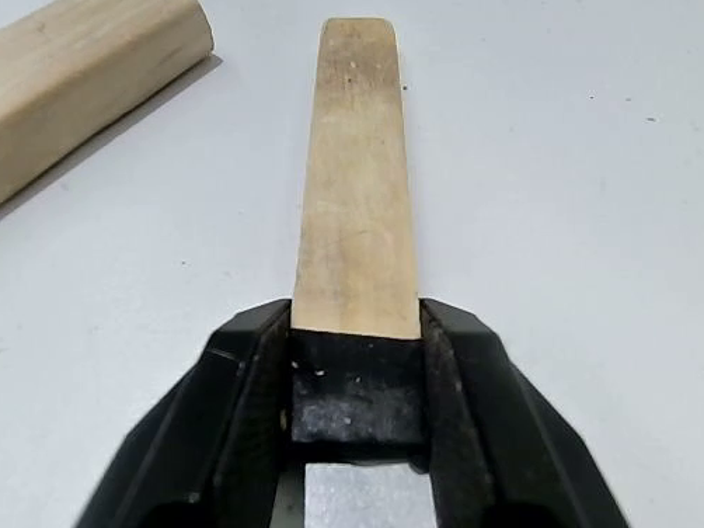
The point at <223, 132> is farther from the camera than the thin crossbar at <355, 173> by 0.025 metres.
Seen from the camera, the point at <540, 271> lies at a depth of 0.116 metres.
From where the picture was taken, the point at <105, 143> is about 0.136 metres away.
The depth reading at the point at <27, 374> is 0.099 metres.
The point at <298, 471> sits 0.086 metres from the camera.
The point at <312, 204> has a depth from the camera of 0.111 metres.
